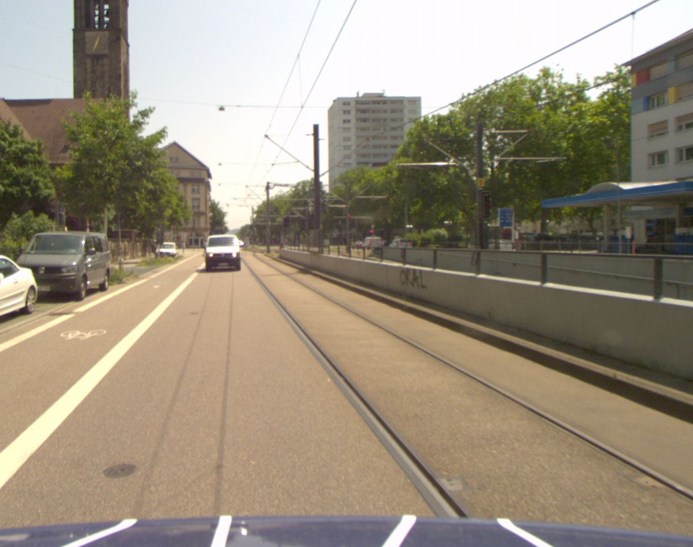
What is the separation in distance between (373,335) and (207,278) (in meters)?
14.9

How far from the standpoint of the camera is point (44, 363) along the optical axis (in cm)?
718

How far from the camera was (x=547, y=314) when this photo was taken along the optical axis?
7.99 metres

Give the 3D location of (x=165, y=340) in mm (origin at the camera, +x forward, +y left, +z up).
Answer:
(9089, 3228, -1183)

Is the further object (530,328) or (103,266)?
(103,266)

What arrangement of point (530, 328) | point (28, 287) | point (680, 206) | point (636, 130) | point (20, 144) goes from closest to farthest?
point (530, 328) → point (28, 287) → point (20, 144) → point (680, 206) → point (636, 130)

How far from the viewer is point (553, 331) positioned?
7871 mm

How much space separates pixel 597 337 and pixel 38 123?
70.6 meters

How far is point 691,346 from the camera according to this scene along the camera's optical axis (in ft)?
18.9

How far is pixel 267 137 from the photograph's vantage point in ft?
85.3

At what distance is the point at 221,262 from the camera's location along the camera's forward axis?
1071 inches

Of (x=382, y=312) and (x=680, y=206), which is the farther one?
(x=680, y=206)

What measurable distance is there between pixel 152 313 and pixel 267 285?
7.41 metres

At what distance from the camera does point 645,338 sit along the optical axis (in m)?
6.25

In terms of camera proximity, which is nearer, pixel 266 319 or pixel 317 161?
pixel 266 319

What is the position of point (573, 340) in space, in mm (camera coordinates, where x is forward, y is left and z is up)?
(7423, -2587, -788)

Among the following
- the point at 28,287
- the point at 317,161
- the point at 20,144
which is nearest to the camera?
the point at 28,287

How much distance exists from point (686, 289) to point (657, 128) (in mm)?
49105

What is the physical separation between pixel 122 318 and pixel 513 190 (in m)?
63.7

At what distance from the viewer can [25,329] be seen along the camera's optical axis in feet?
33.0

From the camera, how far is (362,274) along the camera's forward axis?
58.2ft

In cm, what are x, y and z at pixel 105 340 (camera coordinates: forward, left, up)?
(902, 432, -122)

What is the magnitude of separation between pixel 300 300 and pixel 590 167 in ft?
199
